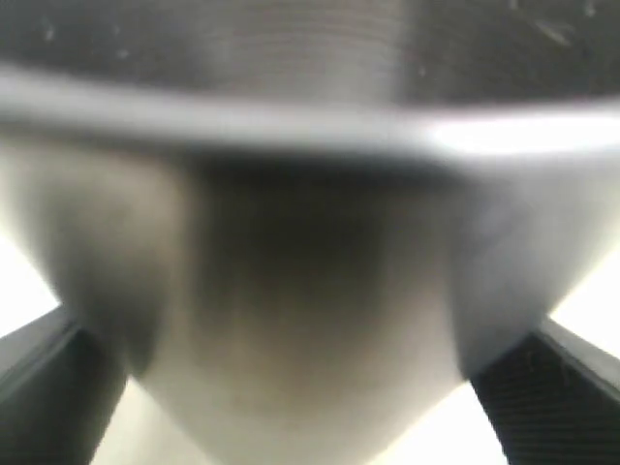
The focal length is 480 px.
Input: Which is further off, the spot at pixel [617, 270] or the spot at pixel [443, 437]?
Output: spot at pixel [617, 270]
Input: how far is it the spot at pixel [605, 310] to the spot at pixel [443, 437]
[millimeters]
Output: 88
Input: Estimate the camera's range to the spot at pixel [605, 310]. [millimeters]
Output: 191
